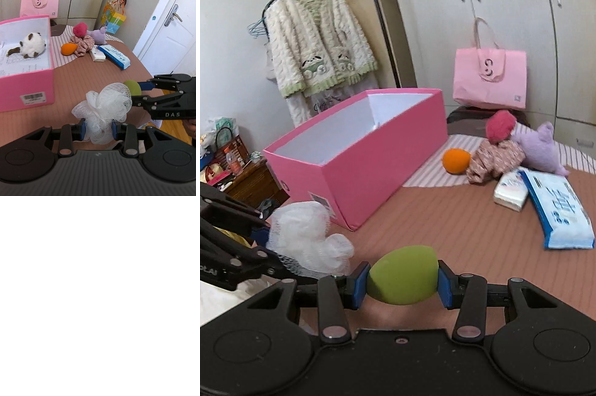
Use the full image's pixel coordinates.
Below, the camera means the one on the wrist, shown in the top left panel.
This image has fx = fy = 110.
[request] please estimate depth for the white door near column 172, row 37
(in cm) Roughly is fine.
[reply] Looks like 75 centimetres.
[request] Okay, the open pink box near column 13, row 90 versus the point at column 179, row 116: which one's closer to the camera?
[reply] The closer one is the point at column 179, row 116.
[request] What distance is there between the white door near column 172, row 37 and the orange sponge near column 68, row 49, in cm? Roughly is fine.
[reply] About 96 centimetres.
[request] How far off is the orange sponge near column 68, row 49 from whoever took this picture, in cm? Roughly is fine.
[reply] About 32 centimetres.
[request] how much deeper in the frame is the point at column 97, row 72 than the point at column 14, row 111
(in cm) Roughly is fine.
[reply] 14 centimetres more distance.
